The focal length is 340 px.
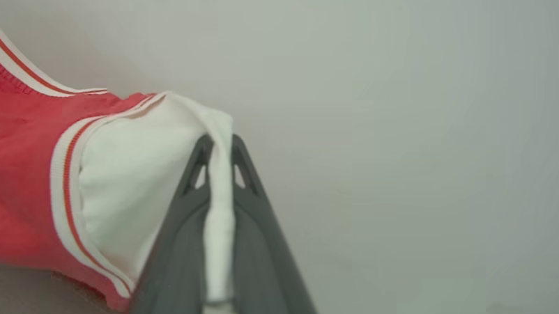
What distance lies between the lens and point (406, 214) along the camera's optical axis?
36.7cm

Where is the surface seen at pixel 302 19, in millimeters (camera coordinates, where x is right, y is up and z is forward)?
(19, 114, 280)

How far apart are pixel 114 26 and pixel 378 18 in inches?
9.48

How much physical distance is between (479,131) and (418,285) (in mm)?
192

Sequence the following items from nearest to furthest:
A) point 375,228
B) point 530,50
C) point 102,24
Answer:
1. point 530,50
2. point 102,24
3. point 375,228

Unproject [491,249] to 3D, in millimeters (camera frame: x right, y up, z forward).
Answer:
(202, -88, 372)

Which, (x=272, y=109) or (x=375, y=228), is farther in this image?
(x=375, y=228)

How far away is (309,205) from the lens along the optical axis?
1.256 ft

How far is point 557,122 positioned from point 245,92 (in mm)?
251

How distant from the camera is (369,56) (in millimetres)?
289

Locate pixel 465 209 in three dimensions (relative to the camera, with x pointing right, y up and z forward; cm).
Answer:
(17.0, -4.7, 35.2)

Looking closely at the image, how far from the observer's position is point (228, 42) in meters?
0.30

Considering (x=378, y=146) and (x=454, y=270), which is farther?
(x=454, y=270)

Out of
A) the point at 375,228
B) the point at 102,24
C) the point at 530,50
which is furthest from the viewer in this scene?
the point at 375,228

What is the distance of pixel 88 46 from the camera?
1.046 feet

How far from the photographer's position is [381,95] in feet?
1.00

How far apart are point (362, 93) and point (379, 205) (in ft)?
0.40

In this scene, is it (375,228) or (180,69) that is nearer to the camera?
(180,69)

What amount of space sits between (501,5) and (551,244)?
0.23m

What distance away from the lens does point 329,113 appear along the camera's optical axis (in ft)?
1.06

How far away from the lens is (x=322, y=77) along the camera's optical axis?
0.30 metres

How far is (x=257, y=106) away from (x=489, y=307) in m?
0.33

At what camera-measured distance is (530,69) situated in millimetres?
278
